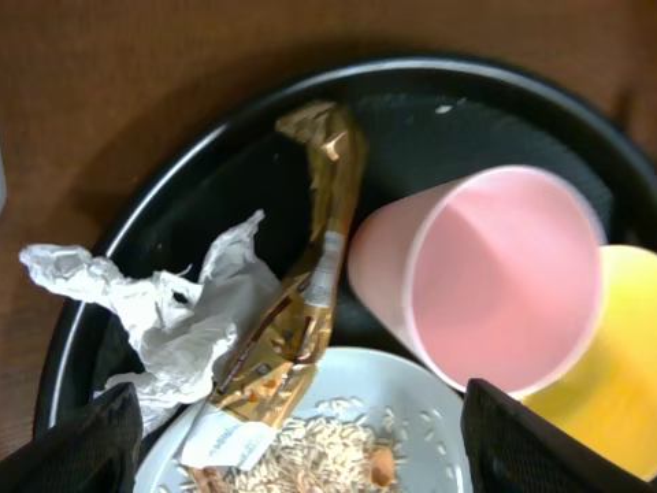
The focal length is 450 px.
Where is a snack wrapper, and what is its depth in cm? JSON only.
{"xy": [253, 399], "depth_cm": 17.1}
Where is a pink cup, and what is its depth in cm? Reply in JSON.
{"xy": [475, 267], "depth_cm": 19.6}
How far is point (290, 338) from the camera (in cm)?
17.5
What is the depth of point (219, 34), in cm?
20.5
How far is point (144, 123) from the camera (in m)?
0.199
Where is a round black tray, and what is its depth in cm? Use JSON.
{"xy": [509, 121], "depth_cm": 23.8}
